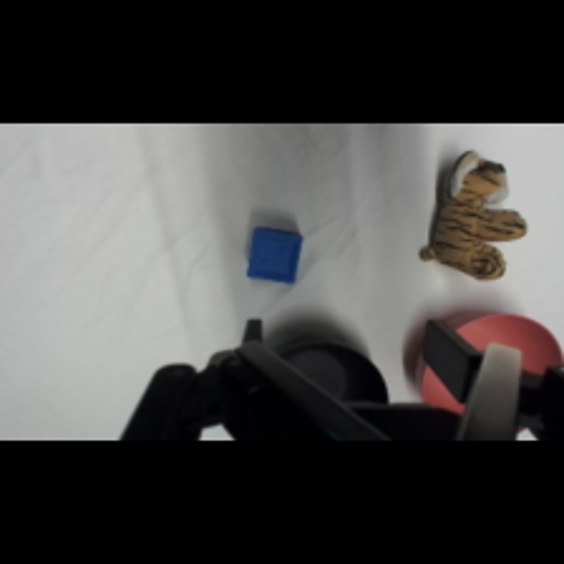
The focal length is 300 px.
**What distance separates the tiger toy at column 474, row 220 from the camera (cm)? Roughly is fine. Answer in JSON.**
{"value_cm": 33}

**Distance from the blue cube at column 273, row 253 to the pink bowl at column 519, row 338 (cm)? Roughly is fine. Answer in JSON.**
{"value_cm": 34}

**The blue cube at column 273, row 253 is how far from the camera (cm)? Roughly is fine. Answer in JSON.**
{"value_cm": 35}

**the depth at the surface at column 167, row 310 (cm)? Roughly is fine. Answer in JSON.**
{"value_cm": 40}

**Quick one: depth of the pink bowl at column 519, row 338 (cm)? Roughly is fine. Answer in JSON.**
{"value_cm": 39}

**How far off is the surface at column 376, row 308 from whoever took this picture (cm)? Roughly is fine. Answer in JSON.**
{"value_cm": 41}

